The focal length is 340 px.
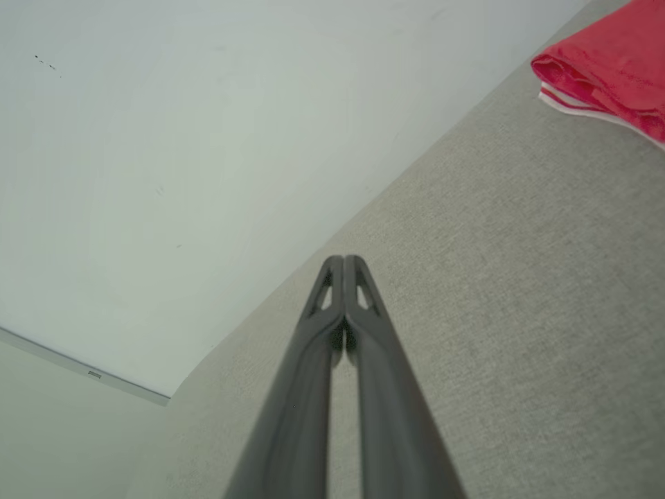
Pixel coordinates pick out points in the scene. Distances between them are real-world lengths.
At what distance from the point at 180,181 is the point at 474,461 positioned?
2.160 ft

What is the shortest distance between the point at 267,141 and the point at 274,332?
34.5 centimetres

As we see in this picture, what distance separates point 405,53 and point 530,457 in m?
0.543

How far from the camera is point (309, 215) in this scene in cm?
68.9

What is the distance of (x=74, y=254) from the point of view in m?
0.774

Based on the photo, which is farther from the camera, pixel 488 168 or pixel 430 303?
pixel 488 168

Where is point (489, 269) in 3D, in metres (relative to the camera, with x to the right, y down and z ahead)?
(0.102, 0.013, 0.217)

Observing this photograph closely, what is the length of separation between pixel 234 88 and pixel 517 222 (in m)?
0.507

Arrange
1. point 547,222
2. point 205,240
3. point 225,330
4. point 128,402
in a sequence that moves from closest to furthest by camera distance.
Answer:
point 547,222 < point 205,240 < point 225,330 < point 128,402

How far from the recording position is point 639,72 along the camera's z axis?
168 mm

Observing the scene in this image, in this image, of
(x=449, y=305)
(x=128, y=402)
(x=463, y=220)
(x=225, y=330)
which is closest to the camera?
(x=449, y=305)

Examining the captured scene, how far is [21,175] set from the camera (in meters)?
0.669

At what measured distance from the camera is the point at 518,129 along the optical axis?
0.909ft

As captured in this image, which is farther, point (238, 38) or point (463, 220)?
point (238, 38)

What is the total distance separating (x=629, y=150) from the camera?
0.609ft

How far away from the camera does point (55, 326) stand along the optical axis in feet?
3.021

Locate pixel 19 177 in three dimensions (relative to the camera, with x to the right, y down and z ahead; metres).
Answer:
(-0.632, -0.146, 0.670)

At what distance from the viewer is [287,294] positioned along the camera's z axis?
0.490 m

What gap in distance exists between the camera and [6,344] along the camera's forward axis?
3.088ft

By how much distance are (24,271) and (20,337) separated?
302 mm

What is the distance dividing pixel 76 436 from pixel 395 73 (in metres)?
1.208

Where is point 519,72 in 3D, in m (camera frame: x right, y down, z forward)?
(0.192, -0.183, 0.337)
